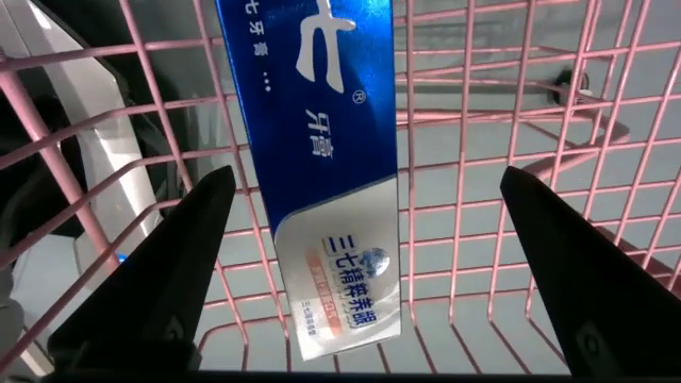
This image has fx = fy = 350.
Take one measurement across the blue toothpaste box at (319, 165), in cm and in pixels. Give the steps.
True size ≈ 3.8 cm
Edges: (259, 180), (395, 148)
Size in the image = √((395 - 259)² + (180 - 148)²) = 140 px
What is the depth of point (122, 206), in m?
0.62
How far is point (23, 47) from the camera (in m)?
0.49
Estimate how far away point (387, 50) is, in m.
0.08
